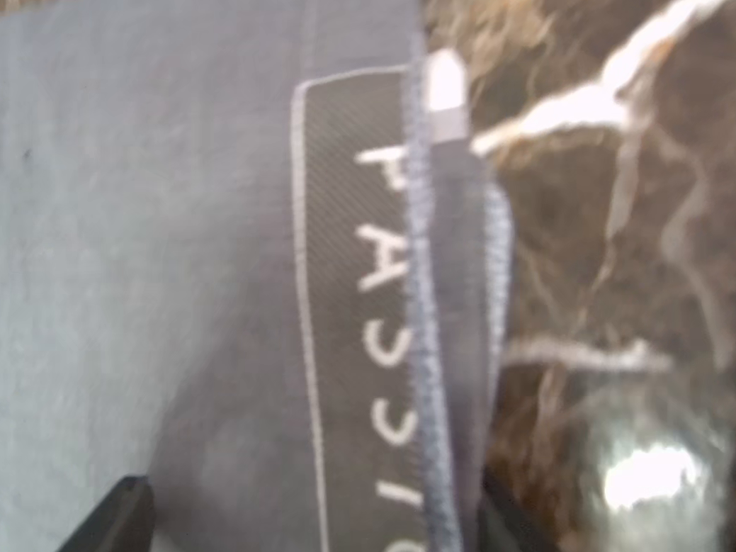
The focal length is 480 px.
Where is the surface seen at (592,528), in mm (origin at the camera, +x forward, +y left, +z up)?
(104, -42, -45)

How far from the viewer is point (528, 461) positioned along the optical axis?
0.10 m

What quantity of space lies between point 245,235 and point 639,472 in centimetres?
8.9

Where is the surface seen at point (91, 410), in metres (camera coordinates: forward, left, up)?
(0.106, 0.065, -0.030)

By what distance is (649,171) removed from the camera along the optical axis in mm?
98

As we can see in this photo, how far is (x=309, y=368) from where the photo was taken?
10.2 centimetres

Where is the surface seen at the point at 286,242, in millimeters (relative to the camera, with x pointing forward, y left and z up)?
(102, 18, 7)

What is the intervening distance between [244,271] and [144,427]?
42 mm

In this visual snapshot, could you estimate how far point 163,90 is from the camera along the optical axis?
107 mm

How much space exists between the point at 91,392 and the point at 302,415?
5.1 centimetres

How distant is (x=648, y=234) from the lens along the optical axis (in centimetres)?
9.9

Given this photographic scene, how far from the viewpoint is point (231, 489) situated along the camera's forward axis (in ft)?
0.34

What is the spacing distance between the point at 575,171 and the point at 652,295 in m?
0.03

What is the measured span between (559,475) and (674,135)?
0.212ft

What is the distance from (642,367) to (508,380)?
2.4 cm

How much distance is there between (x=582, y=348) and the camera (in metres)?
0.10

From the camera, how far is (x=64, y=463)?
0.11 m

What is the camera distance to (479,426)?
9.7 cm
